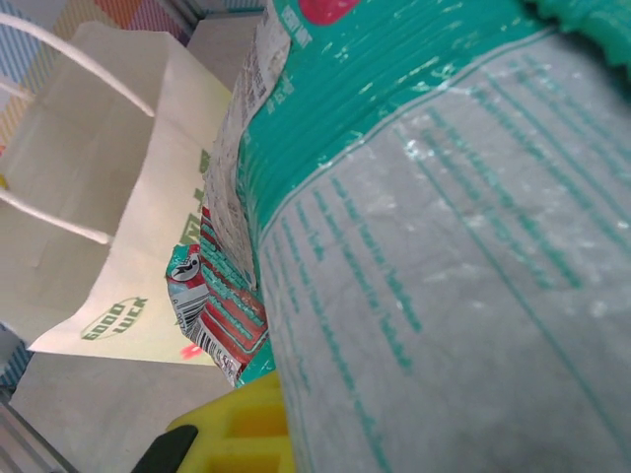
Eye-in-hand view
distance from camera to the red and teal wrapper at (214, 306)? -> 110 millimeters.
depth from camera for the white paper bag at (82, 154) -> 326 millimeters.
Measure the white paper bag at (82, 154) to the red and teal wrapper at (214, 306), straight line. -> 288 millimeters.
